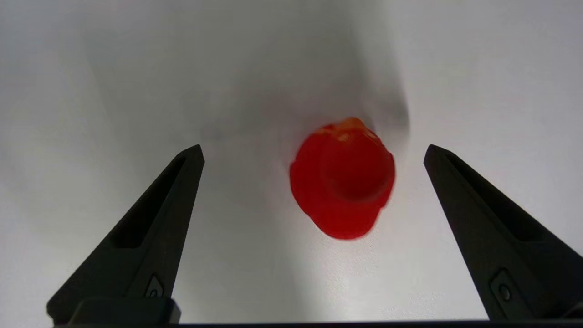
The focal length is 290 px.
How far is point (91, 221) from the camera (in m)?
0.133
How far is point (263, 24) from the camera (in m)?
0.126
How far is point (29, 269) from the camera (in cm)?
13.4
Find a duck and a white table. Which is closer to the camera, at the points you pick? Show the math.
Duck: at (342, 179), depth ≈ 10.1 cm
White table: at (114, 82), depth ≈ 12.4 cm
Comparison: 10.1 < 12.4
Answer: duck
